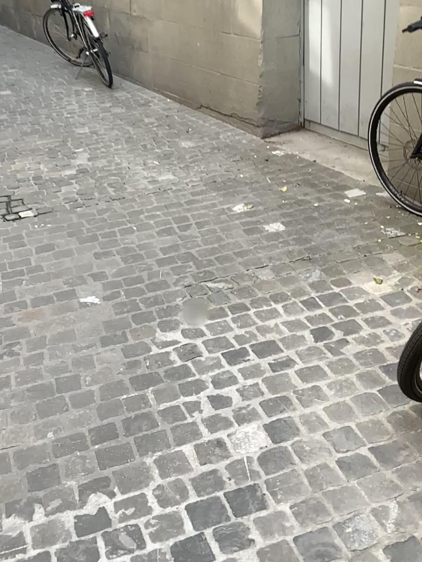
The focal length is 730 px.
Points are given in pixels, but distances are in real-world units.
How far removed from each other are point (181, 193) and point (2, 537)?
98.7 inches

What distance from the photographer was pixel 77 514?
2.05m

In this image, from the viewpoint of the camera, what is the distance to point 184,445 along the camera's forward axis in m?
2.27

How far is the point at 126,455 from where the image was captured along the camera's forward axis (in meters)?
2.25

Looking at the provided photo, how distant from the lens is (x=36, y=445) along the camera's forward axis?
232 cm

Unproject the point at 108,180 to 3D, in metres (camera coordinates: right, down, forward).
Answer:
(-0.62, -0.62, 4.45)

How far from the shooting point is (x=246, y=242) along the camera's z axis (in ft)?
11.5

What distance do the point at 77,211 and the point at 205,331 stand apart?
59.5 inches

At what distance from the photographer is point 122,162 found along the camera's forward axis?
187 inches

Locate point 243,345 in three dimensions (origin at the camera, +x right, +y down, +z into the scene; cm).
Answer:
(12, 24, 273)

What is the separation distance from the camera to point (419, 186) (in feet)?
12.4

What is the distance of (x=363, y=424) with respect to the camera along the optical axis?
2.28 m

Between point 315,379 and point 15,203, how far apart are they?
2364 millimetres

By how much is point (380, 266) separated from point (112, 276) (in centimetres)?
119

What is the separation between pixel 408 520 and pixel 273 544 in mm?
353

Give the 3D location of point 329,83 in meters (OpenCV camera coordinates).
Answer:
(0.80, -1.33, 4.84)

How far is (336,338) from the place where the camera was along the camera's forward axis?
2.70 m
